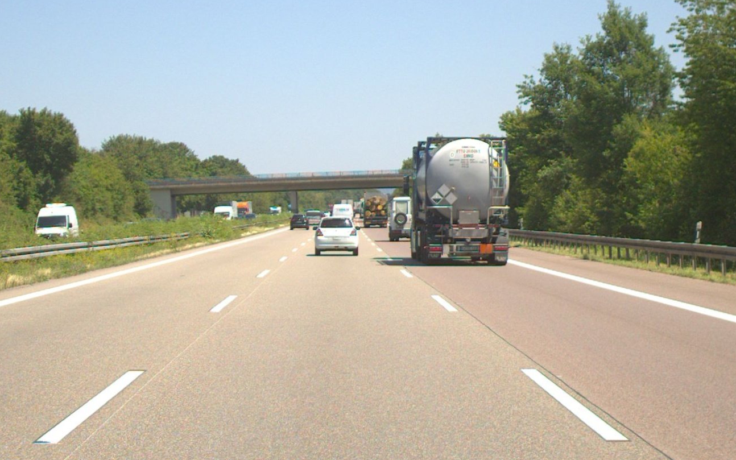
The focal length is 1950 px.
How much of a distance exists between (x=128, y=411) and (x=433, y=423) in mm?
2411

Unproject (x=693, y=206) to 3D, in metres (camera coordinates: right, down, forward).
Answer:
(12.24, -0.89, 73.48)

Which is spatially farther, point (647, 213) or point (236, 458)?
point (647, 213)

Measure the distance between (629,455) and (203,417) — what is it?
3588 millimetres

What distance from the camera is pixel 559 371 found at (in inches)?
741

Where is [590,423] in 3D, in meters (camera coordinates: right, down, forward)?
(1.61, 1.40, 14.15)

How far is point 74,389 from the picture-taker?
16684mm

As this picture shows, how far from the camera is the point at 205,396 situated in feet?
53.1

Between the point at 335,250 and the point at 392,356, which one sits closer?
the point at 392,356

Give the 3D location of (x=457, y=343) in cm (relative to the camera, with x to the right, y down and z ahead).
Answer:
(105, 132, 2270)

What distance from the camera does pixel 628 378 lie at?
17.9m

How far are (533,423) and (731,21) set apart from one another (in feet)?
163

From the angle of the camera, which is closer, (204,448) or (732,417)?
(204,448)

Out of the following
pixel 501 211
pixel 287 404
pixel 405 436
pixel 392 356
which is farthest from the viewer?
pixel 501 211

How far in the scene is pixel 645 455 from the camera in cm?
1225

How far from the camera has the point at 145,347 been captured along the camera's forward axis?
22084mm

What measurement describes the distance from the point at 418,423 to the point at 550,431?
1.02m

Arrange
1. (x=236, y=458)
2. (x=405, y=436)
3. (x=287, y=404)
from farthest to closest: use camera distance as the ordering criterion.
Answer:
(x=287, y=404), (x=405, y=436), (x=236, y=458)

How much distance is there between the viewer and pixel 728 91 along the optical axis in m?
62.8

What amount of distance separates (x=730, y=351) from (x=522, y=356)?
2.36 metres

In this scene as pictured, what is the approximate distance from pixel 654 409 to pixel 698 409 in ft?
1.14

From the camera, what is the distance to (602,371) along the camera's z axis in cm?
1863

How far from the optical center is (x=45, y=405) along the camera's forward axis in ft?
50.4
